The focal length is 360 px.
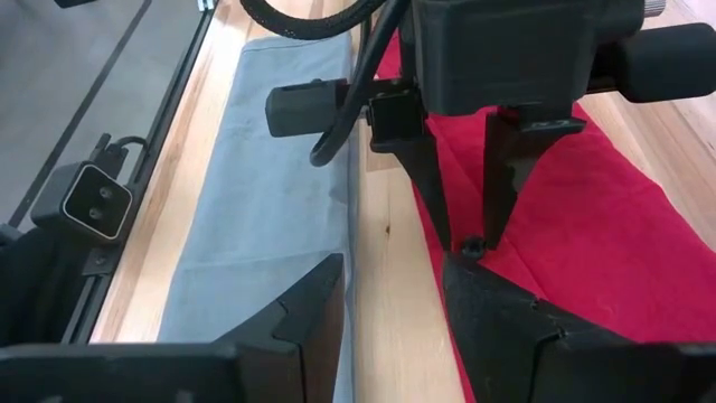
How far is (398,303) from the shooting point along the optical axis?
20.4 cm

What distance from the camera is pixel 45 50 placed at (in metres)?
2.393

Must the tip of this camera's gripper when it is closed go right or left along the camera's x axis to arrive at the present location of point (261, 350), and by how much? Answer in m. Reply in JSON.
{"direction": "left", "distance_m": 0.022}

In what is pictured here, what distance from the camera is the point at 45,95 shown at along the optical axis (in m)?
2.076

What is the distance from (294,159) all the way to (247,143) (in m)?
0.048

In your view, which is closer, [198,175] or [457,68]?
[457,68]

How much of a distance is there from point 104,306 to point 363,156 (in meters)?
0.205

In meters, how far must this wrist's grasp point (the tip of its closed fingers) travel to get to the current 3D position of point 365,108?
0.083

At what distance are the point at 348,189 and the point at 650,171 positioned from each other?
187 millimetres

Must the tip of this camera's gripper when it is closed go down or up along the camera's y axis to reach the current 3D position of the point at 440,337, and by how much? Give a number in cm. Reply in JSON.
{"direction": "down", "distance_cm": 5.2}

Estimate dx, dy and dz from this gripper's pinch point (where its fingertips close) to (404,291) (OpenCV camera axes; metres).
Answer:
(0.015, 0.032, 0.098)

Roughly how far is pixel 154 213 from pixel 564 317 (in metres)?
0.291

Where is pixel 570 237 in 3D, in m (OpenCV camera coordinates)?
(0.116, 0.019, 0.199)

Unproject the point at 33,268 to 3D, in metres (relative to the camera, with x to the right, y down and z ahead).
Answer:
(-0.482, 0.095, 0.530)

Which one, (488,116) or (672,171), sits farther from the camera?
(672,171)

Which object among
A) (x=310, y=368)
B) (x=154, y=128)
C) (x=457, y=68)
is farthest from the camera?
(x=154, y=128)

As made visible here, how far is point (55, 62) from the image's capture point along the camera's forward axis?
2278 millimetres

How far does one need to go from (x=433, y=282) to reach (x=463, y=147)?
0.315 feet

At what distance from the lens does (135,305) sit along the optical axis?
23.7 centimetres

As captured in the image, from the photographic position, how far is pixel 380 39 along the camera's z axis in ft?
0.429

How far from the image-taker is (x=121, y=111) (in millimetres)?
1836

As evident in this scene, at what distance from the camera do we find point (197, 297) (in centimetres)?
22.0

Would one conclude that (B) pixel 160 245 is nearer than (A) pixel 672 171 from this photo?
No

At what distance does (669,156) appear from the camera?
221 mm

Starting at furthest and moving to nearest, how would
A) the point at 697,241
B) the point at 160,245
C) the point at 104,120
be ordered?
the point at 104,120
the point at 160,245
the point at 697,241

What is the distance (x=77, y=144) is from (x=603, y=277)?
2186 mm

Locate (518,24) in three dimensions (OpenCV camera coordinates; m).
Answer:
(0.041, -0.047, 0.094)
